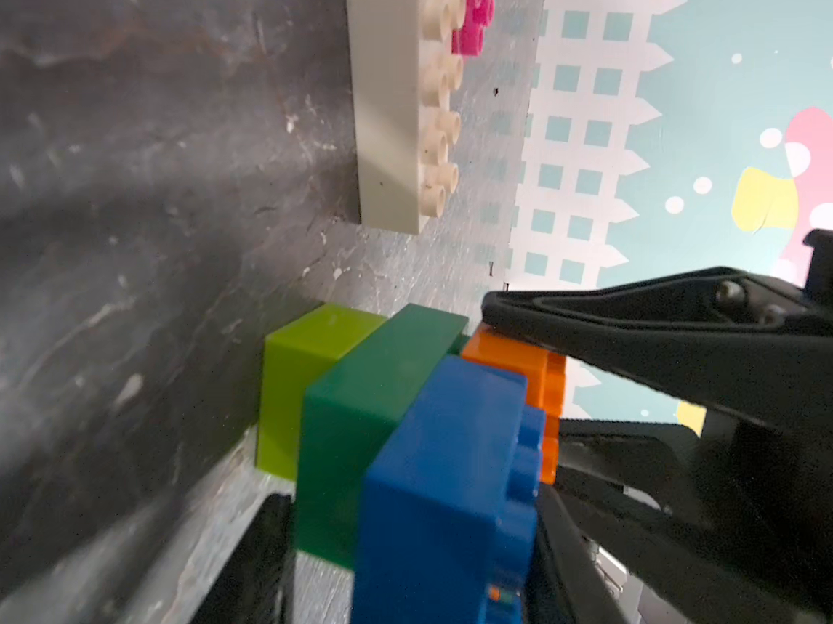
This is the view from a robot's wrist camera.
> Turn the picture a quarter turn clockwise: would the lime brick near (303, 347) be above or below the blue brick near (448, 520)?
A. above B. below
A. above
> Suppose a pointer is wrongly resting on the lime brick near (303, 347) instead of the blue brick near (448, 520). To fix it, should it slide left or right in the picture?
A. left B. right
B. right
